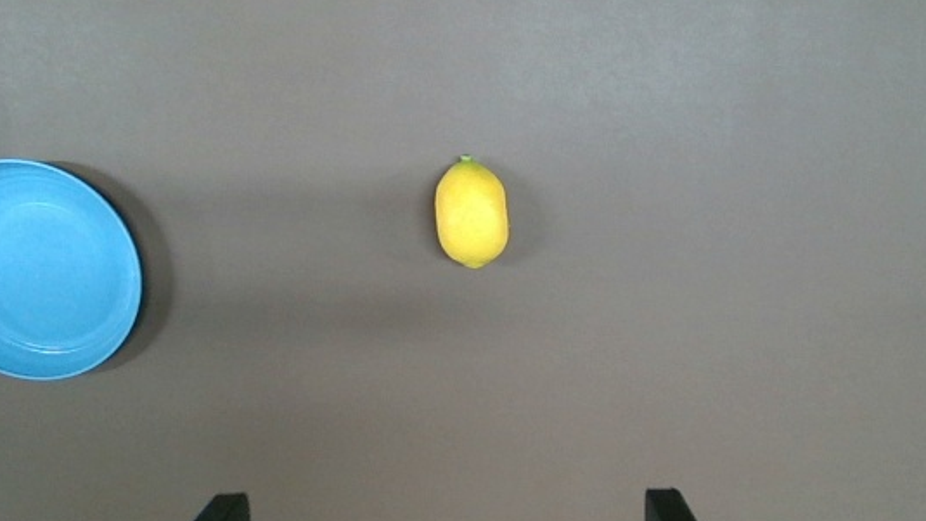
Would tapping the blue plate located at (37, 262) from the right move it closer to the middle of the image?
no
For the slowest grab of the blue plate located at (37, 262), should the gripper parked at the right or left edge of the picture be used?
right
